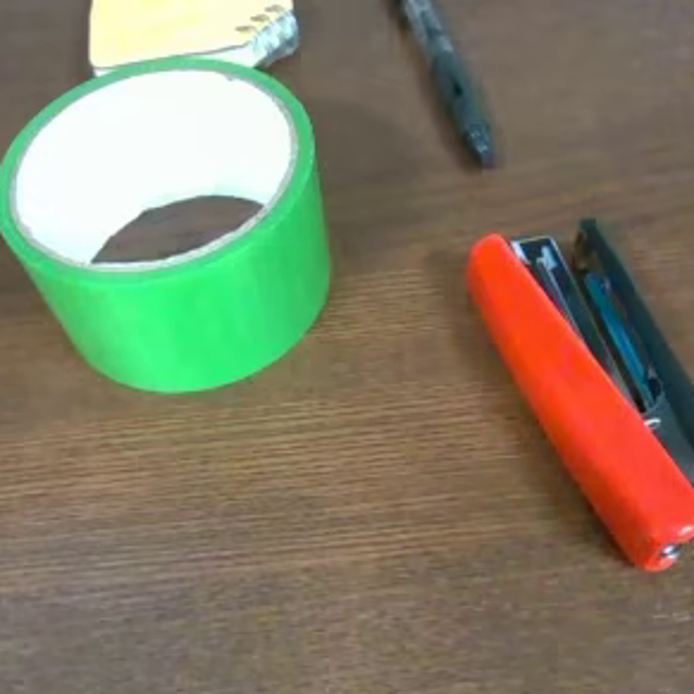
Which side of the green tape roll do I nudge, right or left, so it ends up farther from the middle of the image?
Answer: right
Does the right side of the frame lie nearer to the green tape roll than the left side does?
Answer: no
